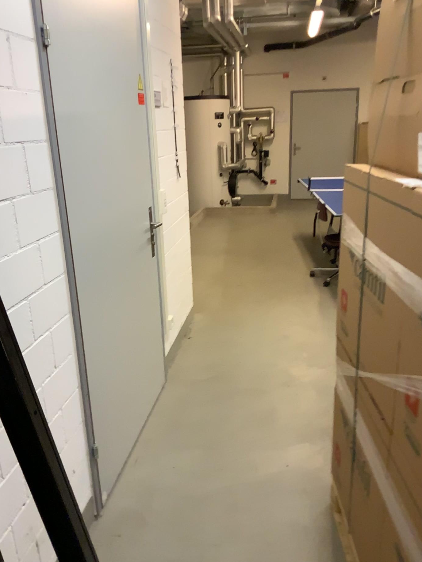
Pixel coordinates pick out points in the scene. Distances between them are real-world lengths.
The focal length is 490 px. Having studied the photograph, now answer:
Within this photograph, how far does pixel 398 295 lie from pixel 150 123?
1846mm

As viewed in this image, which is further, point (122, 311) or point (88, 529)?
point (122, 311)

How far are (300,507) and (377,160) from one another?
141cm

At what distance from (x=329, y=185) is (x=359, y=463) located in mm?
3616

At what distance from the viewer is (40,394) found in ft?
5.11

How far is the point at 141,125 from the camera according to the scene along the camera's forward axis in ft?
7.85

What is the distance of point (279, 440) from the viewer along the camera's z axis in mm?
2413

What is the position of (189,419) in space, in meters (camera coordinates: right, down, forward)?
(-0.11, 0.74, 2.61)

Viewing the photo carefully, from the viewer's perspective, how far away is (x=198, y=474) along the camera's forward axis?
220 cm

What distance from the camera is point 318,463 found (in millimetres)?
2242

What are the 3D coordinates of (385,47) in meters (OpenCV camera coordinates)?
(0.50, -0.67, 1.38)

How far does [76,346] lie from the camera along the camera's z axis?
1.74m

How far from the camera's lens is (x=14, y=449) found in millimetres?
1125

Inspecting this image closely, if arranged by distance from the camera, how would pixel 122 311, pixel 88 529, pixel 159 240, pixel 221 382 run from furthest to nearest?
pixel 221 382, pixel 159 240, pixel 122 311, pixel 88 529

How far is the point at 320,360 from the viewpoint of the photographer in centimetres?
318

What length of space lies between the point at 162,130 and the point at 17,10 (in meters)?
1.41

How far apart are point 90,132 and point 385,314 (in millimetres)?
1241

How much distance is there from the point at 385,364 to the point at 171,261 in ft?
6.49

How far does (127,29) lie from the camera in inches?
86.7

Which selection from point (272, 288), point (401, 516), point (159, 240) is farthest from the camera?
point (272, 288)

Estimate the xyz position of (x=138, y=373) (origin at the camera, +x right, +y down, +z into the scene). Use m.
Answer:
(-0.36, 0.46, 2.43)

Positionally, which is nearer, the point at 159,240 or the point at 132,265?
the point at 132,265

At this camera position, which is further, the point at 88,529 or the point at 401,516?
the point at 88,529
